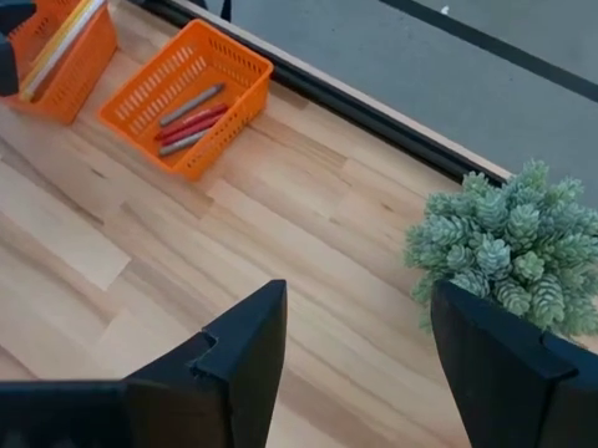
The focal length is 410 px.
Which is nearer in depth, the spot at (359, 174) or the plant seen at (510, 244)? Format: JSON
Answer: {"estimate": "plant seen at (510, 244)"}
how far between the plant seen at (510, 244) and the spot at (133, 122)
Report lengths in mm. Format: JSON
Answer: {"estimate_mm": 385}
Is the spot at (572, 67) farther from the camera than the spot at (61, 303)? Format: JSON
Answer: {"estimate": true}
